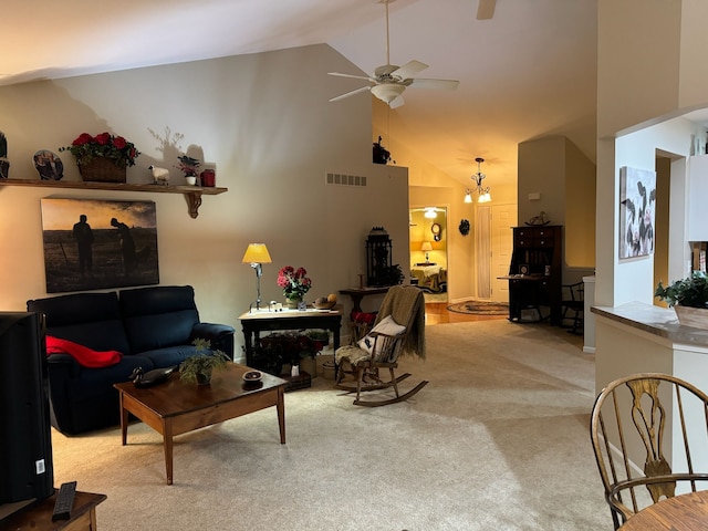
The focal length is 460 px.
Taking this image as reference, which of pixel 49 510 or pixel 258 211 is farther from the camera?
pixel 258 211

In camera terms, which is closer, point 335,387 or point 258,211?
point 335,387

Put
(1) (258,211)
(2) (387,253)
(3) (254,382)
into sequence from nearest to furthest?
(3) (254,382), (1) (258,211), (2) (387,253)

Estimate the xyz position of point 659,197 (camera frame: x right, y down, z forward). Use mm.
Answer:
(3983, -886, 6004)

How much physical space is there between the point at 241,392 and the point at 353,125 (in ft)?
14.4

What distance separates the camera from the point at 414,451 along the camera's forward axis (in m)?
3.10

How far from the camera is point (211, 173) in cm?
502

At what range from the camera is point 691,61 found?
8.30ft

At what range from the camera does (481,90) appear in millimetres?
6293

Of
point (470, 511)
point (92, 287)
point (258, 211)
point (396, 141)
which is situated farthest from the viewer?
point (396, 141)

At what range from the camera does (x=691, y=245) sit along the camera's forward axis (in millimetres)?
4324

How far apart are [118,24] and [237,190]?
2301 mm

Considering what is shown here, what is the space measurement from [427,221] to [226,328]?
25.2ft

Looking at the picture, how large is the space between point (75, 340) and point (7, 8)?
2.47 metres

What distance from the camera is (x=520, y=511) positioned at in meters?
2.40

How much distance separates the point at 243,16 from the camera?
4.07m

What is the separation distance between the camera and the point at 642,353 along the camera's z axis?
109 inches

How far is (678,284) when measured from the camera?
9.05ft

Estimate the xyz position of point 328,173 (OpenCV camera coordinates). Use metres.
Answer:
(-0.35, -1.23, 6.14)

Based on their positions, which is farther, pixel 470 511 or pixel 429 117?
pixel 429 117

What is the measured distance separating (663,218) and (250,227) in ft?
17.3

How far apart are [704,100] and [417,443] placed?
2.68 metres

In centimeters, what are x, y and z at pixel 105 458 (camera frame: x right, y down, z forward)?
(-168, 130, 311)
